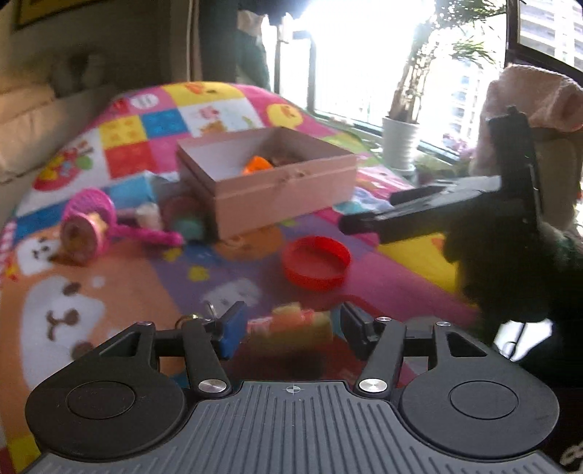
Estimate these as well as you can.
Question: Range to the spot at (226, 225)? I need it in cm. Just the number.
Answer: 27.9

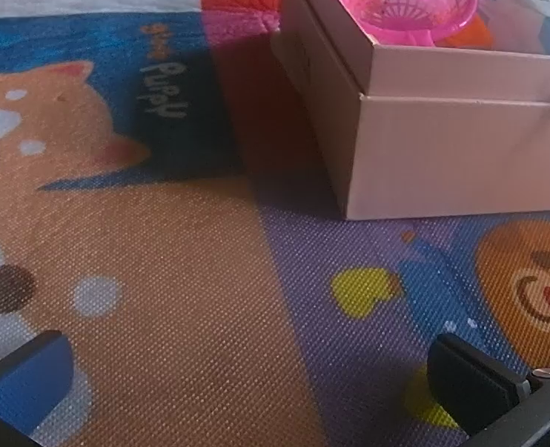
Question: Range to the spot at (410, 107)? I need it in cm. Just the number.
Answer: 17.4

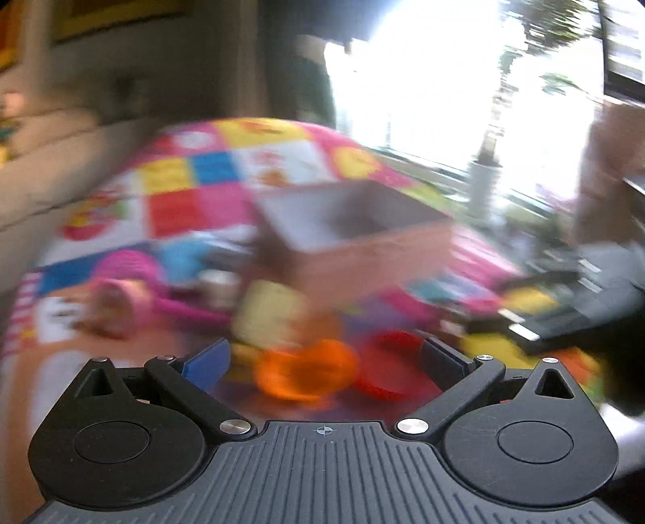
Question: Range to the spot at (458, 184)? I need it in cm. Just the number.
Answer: 209.4

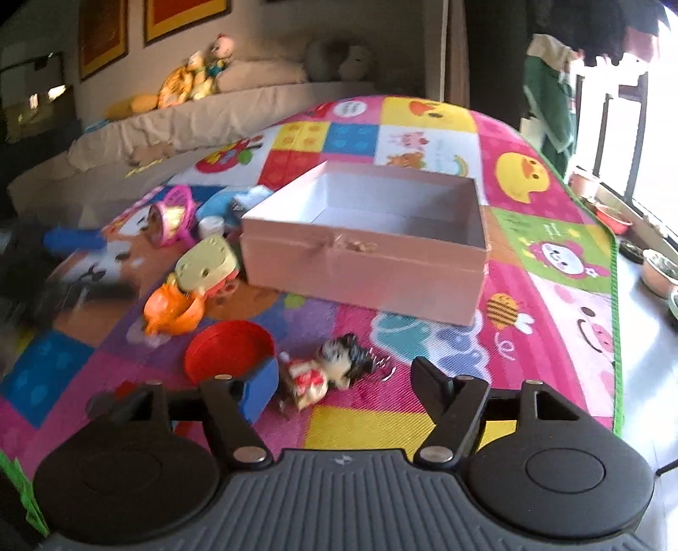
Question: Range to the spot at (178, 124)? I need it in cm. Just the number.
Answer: 133.4

